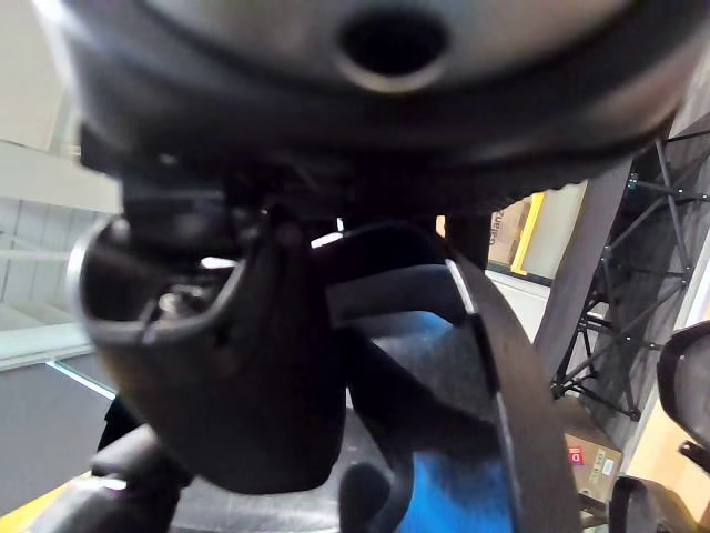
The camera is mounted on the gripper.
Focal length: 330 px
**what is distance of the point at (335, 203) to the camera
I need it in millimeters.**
The depth is 66 millimeters.

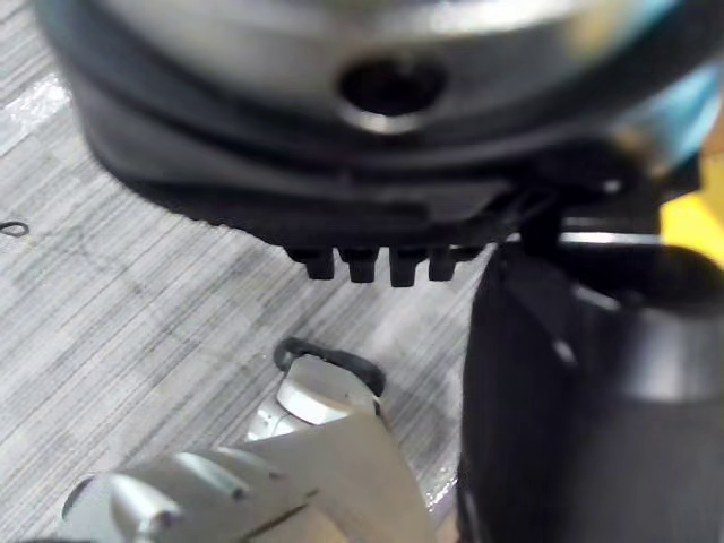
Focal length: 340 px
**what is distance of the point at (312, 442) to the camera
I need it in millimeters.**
The depth is 197 millimeters.

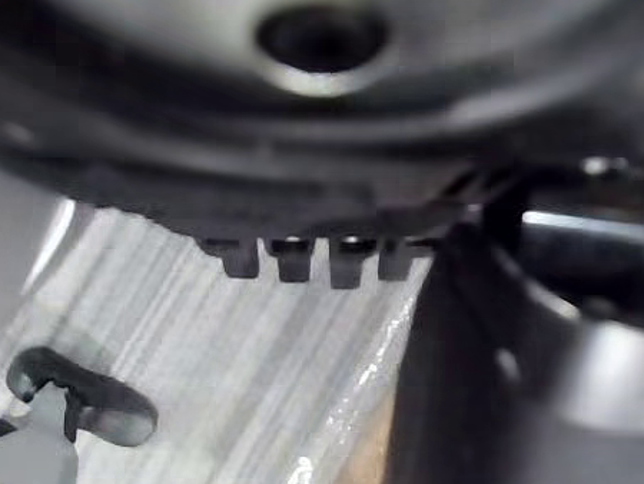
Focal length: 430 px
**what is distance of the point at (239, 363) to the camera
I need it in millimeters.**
The depth is 625 millimeters.

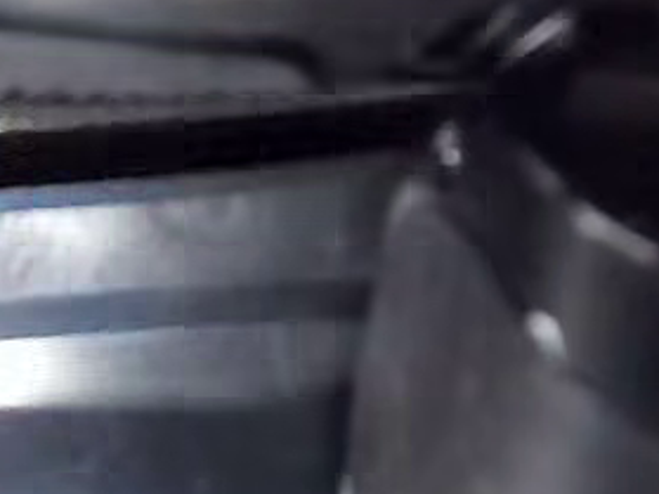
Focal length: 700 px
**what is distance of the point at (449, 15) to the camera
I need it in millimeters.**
The depth is 50 millimeters.

